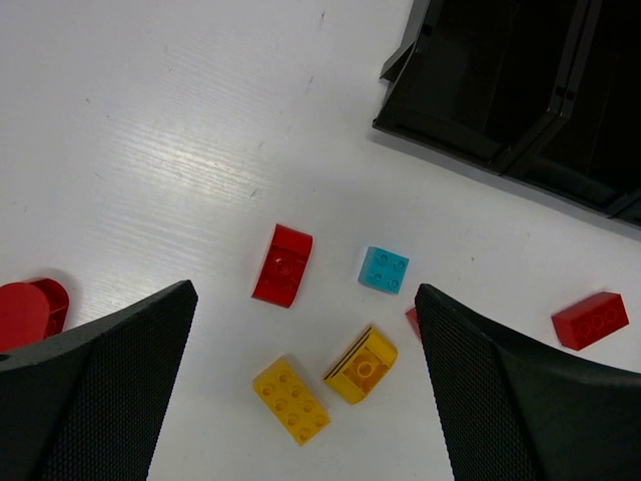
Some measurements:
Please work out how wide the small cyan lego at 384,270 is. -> About 3.5 centimetres
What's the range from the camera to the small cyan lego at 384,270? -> About 32.1 centimetres
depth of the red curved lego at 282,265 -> About 30.4 centimetres
